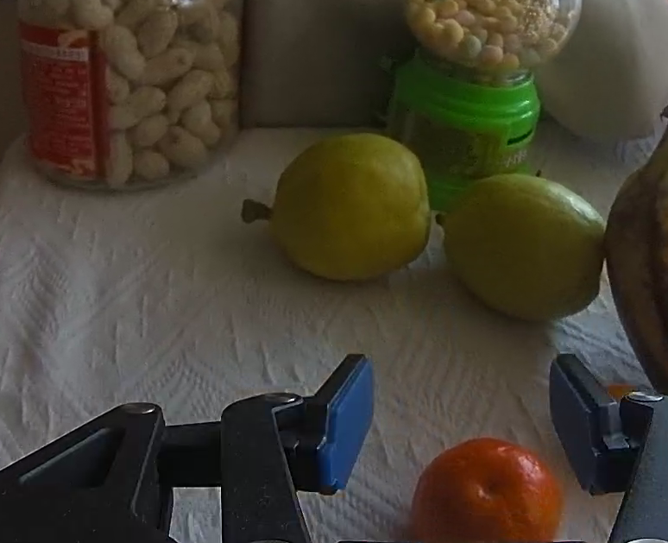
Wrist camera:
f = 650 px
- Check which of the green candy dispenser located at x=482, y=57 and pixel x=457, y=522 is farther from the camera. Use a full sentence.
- Seen from the camera, of the green candy dispenser located at x=482, y=57 and pixel x=457, y=522 the further one is the green candy dispenser located at x=482, y=57.
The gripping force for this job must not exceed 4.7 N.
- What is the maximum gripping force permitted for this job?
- The maximum permitted gripping force is 4.7 N.
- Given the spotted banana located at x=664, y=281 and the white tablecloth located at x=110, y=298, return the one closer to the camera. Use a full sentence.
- Of the spotted banana located at x=664, y=281 and the white tablecloth located at x=110, y=298, nearest the camera position is the spotted banana.
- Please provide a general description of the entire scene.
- Several fruits rest on a white textured cloth, including two yellow-green ones and a bright orange one near the gripper. A clear container of peanuts in their shells and a green-based container of small colourful pieces stand behind them. The dark gripper jaws with blue inner pads extend into the foreground.
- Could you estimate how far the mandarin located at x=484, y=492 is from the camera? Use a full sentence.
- The image puts the mandarin located at x=484, y=492 at a depth of 0.164 m.
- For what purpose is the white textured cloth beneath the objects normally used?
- Covering and protecting a surface
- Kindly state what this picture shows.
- The picture shows a gripper positioned above a cloth-covered surface holding assorted fruit and containers of food.
